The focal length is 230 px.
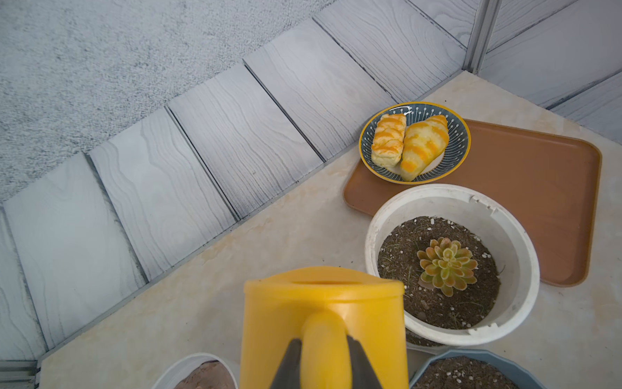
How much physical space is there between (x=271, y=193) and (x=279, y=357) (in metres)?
0.457

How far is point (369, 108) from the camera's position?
0.524 metres

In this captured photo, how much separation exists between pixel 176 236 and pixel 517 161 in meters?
0.659

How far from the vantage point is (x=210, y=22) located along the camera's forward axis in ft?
1.112

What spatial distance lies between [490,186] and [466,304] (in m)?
0.250

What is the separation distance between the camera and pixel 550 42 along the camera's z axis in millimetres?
455

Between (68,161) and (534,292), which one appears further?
(68,161)

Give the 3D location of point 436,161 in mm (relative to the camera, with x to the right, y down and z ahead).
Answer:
(238, -56, 444)

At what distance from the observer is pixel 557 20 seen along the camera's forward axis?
43.4 centimetres

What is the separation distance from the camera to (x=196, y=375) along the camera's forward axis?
280 mm

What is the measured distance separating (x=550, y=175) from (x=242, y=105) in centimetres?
53.5

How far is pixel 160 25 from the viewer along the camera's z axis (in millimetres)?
313

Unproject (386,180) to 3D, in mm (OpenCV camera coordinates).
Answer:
(150, -24, 462)

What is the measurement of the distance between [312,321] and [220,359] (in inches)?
10.31

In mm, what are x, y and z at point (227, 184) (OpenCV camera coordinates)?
(-161, -16, 461)

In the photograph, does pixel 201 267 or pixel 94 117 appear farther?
pixel 201 267

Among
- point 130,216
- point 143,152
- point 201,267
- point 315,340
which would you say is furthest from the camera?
point 201,267

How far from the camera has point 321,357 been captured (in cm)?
5.9

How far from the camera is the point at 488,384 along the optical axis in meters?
0.212

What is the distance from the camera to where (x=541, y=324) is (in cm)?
29.4

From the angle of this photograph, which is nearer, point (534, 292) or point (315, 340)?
point (315, 340)

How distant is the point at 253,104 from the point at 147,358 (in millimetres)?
457

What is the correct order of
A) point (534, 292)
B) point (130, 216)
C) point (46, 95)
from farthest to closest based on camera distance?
point (130, 216) > point (46, 95) > point (534, 292)
